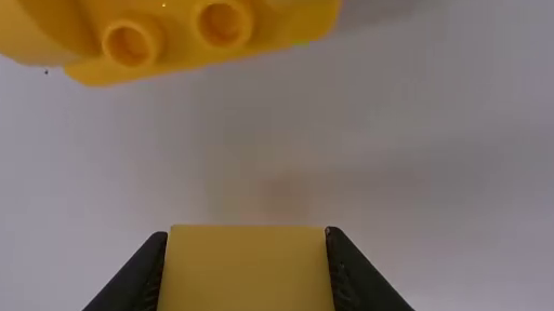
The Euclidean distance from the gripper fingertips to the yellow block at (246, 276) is 1.7 cm.
